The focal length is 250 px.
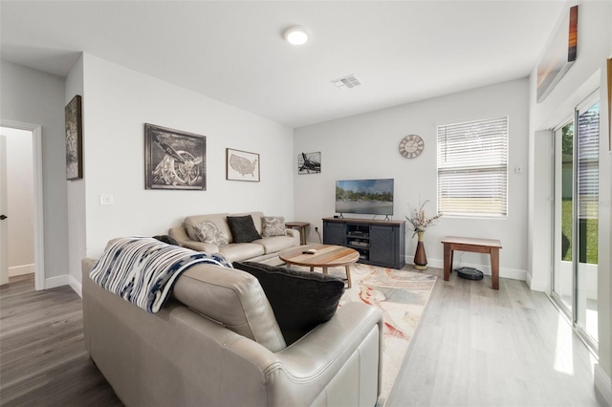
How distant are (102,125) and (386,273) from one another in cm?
399

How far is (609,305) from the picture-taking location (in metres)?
1.43

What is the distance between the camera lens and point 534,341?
1.99m

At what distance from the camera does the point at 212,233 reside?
11.1 ft

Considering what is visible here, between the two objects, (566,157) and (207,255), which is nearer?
(207,255)

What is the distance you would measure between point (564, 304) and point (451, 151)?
2308 mm

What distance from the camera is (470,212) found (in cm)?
379

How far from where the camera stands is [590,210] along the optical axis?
202cm

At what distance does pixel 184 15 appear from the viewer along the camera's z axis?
83.7 inches

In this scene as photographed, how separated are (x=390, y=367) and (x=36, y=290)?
4.11m

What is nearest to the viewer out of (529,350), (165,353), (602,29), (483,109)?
(165,353)

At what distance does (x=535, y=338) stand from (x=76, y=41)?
16.0ft

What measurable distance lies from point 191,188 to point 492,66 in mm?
4152

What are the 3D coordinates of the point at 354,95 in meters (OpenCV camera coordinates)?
(0.72, -1.63, 3.82)

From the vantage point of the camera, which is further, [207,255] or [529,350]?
[529,350]

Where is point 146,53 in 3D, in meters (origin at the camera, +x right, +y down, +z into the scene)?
(-1.68, -1.58, 2.68)

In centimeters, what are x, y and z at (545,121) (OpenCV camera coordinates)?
(249, -85, 265)

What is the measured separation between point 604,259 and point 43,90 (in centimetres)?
549

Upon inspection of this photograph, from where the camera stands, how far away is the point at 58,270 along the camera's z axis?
3.27 metres

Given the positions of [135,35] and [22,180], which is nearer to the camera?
[135,35]

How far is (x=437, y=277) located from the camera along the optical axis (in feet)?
11.5

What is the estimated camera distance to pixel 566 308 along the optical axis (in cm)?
244

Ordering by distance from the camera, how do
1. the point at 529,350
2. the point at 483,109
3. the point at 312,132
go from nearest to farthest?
the point at 529,350
the point at 483,109
the point at 312,132
